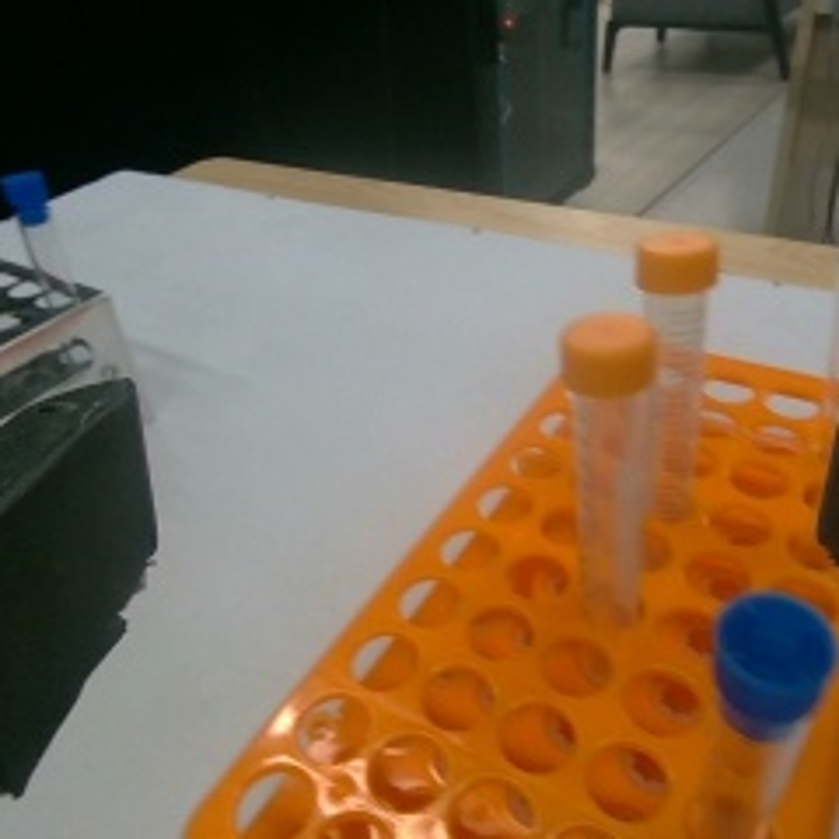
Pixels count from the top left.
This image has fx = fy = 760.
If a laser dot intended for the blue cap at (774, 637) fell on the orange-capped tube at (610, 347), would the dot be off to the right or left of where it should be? Left.
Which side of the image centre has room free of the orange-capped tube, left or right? Left.
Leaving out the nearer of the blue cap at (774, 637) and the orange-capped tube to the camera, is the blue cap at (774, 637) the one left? No.
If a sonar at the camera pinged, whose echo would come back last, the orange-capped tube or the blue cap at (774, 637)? The orange-capped tube.
